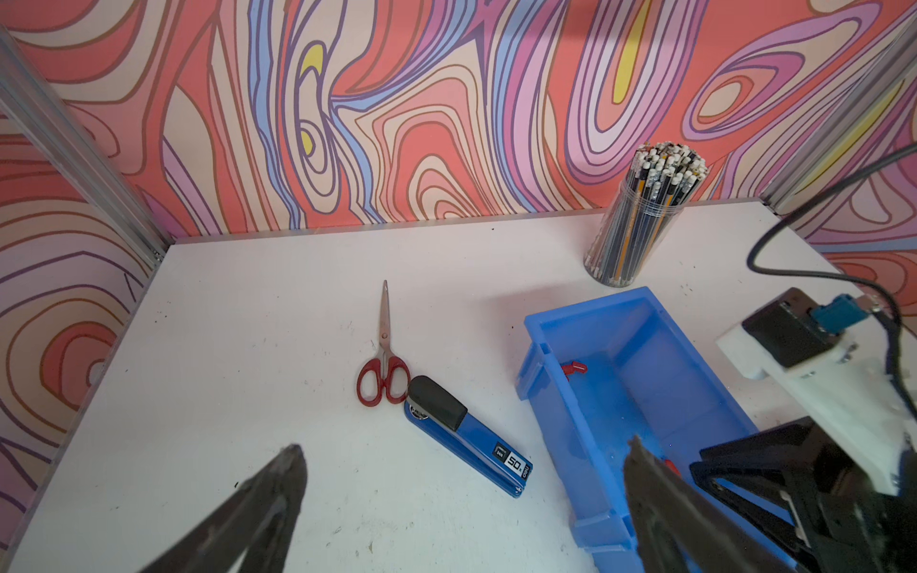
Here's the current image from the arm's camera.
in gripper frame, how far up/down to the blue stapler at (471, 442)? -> The gripper should go 18.6 cm down.
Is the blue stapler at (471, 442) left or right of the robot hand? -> Easy: right.
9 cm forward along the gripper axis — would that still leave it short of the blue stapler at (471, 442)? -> yes
